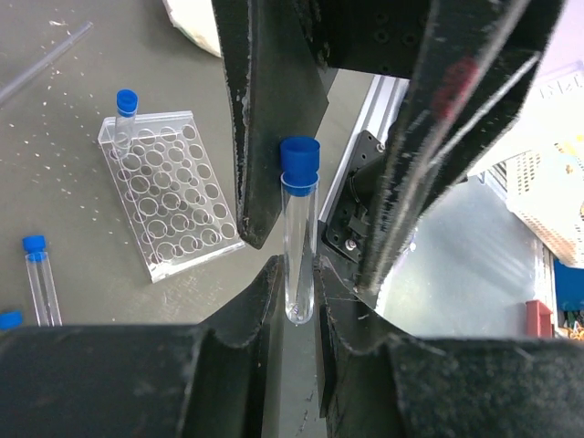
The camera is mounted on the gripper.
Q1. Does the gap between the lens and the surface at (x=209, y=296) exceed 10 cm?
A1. yes

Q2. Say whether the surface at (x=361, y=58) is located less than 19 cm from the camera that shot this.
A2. yes

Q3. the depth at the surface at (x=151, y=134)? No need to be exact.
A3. The surface at (x=151, y=134) sits about 29 cm away.

